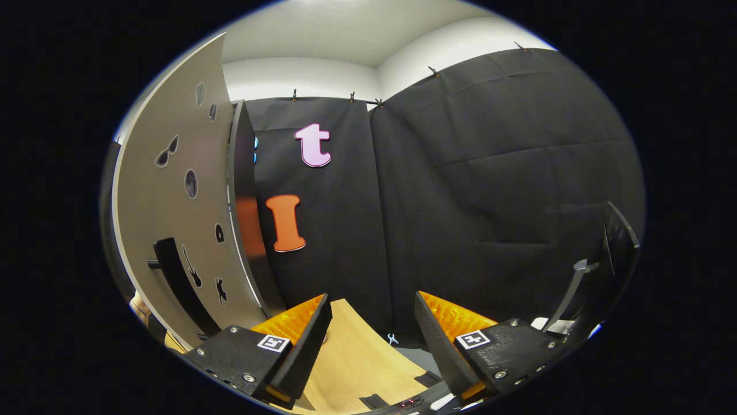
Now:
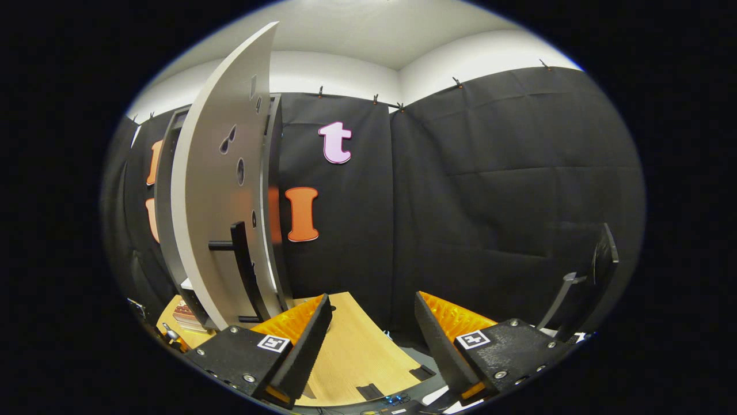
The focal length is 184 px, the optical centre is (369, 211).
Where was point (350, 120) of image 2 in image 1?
[327, 120]
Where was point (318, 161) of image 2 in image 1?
[297, 166]
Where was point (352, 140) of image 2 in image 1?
[331, 141]
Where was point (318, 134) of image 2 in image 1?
[294, 138]
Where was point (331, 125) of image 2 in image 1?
[308, 128]
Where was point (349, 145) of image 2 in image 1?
[328, 147]
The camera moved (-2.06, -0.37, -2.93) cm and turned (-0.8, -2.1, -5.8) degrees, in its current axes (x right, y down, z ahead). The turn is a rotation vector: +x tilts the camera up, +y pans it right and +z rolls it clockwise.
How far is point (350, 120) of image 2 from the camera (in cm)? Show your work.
In image 1: (327, 120)
Lens distortion: too large to triangulate
Depth ≈ 58.5 cm
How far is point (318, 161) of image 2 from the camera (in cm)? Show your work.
In image 1: (297, 166)
Lens distortion: too large to triangulate
Depth ≈ 55.4 cm
